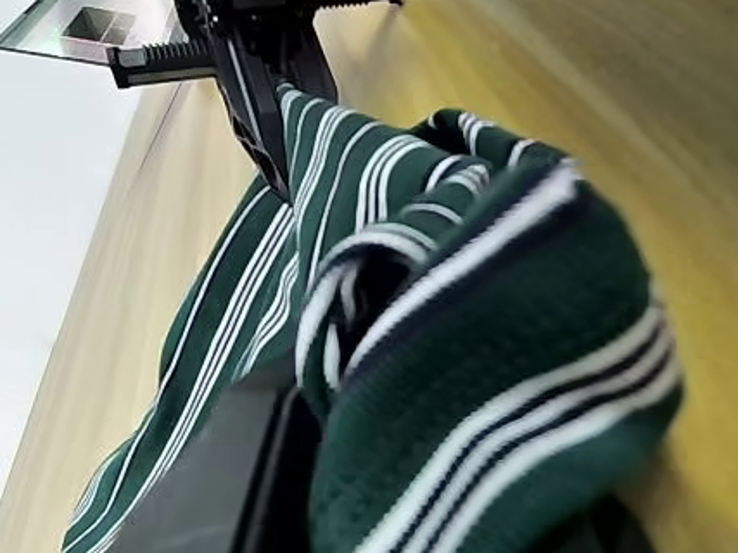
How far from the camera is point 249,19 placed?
23.3 centimetres

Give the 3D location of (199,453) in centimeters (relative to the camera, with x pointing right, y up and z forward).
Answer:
(-2.0, -2.1, 6.1)

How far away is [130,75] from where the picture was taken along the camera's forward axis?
25.3cm

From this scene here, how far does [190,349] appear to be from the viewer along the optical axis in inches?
10.81

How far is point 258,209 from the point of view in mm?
271

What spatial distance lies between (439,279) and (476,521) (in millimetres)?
26

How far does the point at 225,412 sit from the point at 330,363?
15 millimetres

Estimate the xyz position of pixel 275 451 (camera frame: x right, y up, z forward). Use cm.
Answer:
(-1.1, -2.1, 6.0)

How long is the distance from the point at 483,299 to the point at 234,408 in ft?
0.112

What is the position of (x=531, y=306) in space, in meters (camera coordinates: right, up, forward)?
(0.018, -0.003, 0.058)

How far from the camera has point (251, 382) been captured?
69 mm

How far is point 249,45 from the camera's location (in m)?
0.231

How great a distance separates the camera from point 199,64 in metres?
0.256

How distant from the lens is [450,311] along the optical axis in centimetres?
5.8

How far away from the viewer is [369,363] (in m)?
0.060

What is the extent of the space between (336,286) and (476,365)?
0.074ft

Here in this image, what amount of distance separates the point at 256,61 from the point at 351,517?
21.5 cm
